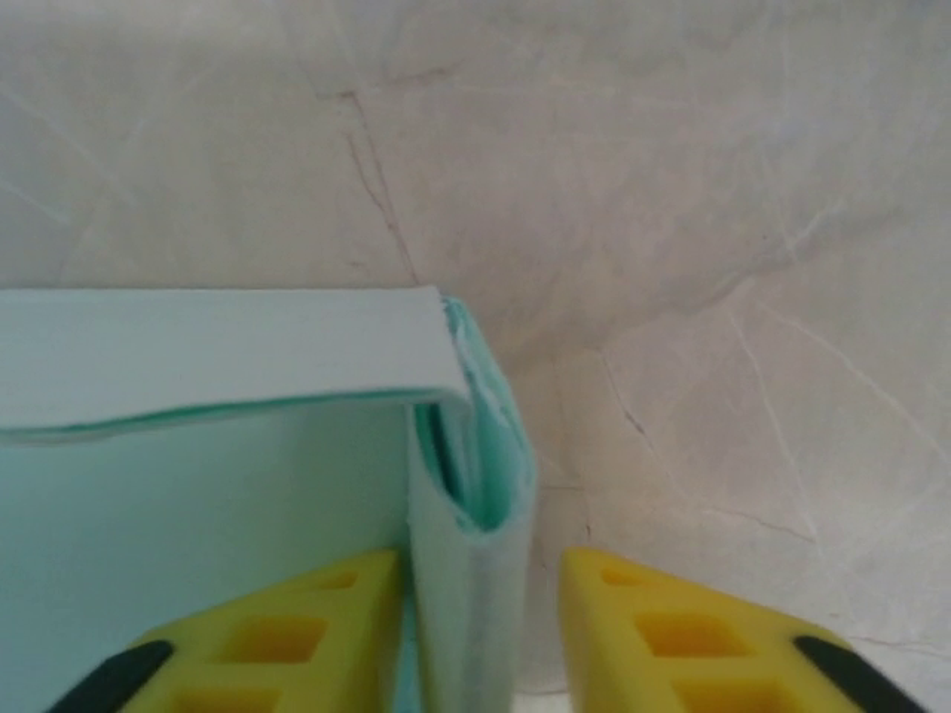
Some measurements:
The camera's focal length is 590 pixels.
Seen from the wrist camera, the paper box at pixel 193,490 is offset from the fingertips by 41 mm left.
